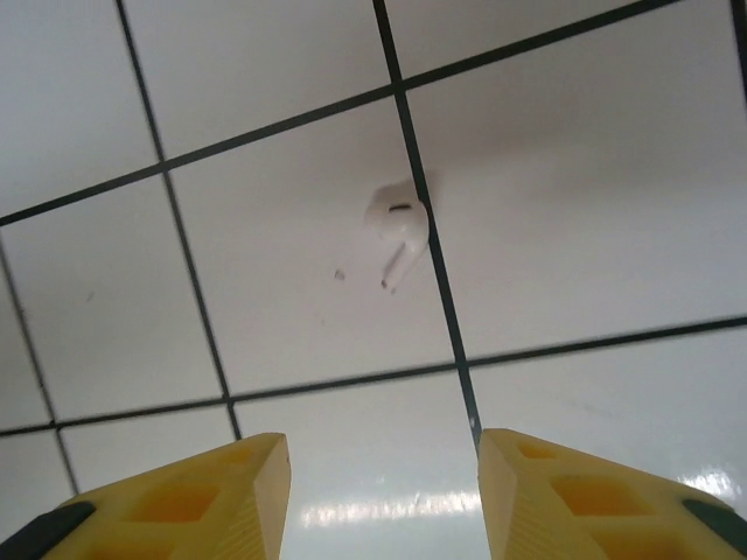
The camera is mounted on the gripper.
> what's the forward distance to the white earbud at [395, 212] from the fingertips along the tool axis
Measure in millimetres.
89mm along the approach axis.
